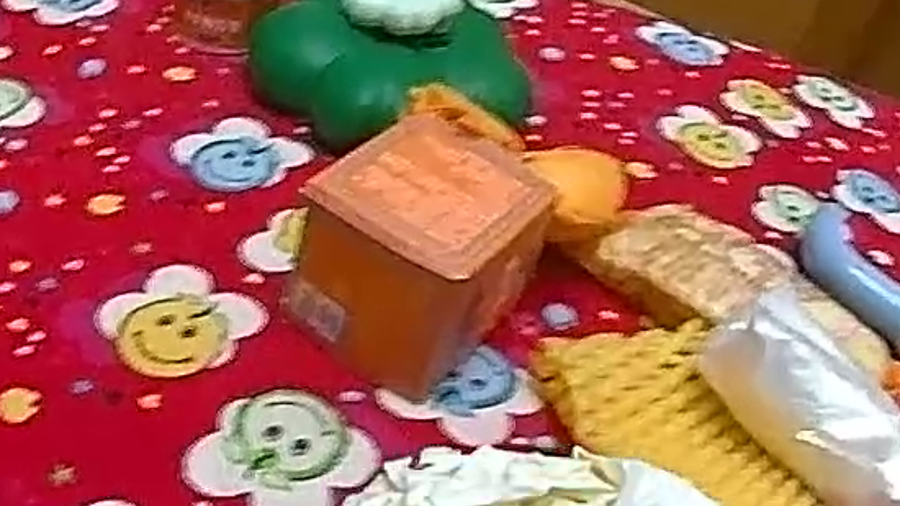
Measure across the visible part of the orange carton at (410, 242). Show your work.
Real size: about 6.4 cm
Endpoints: (329, 346), (489, 143)
Size in pixels = sqrt((489 - 329)^2 + (346 - 143)^2) = 258 px
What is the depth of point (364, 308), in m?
0.231
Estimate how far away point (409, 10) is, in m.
0.301
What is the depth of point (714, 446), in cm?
24.4
